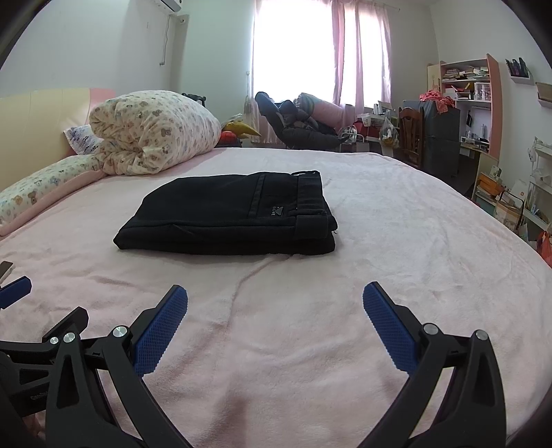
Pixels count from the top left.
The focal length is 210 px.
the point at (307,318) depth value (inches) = 7.2
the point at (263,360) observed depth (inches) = 5.5
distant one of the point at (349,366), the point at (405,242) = point at (405,242)
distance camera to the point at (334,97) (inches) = 78.8
